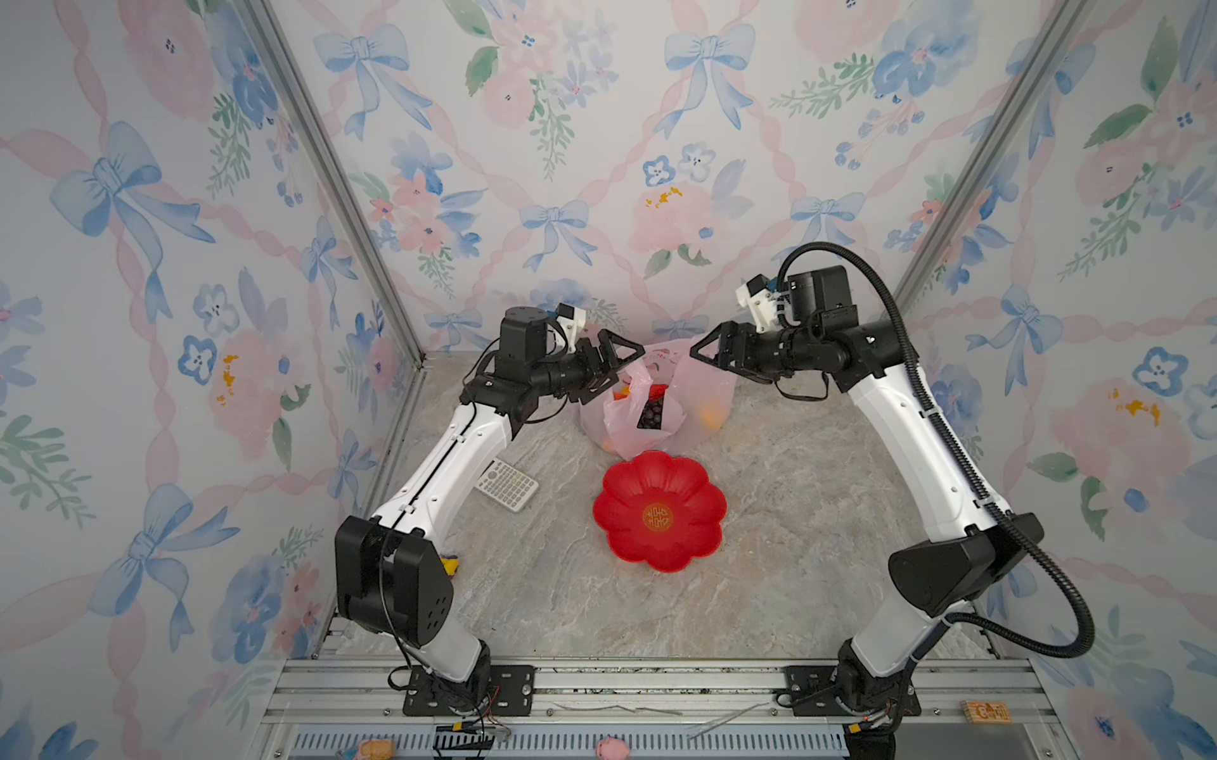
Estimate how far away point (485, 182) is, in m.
0.940
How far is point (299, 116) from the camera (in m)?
0.803
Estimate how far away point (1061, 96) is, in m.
0.751
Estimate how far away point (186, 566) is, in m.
0.591
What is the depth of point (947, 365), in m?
1.002
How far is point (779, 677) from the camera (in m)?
0.778
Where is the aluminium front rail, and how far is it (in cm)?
(982, 707), 73.4 cm
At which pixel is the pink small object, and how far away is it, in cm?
(610, 747), 69.3 cm
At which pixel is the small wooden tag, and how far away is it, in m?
(981, 712), 0.732 m
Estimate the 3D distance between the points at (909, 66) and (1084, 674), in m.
0.988
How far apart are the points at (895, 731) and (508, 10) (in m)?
1.256
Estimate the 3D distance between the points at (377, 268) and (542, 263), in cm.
36.0
